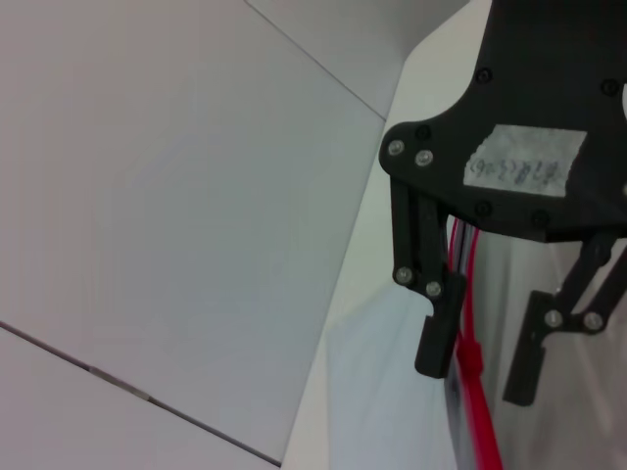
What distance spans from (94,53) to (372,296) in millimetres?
323

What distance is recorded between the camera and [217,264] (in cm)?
52.5

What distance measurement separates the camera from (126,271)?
0.472m

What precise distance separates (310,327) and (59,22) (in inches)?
13.70

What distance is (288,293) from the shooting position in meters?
0.561

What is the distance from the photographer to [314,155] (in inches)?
25.71

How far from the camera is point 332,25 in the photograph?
29.71 inches

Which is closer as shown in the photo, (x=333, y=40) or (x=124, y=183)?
(x=124, y=183)

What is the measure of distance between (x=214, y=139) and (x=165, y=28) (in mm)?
121

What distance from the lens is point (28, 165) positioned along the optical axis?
1.494ft

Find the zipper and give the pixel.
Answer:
[472,365]

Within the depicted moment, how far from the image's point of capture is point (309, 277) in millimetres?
584

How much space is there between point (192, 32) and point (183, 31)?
1.0 cm

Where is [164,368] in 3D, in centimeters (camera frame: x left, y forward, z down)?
(11.0, 46.1, 10.1)

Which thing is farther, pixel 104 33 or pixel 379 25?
pixel 379 25

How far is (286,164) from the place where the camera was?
622mm

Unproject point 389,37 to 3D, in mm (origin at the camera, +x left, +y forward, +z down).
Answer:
(-112, 818, -273)

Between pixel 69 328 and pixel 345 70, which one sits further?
pixel 345 70
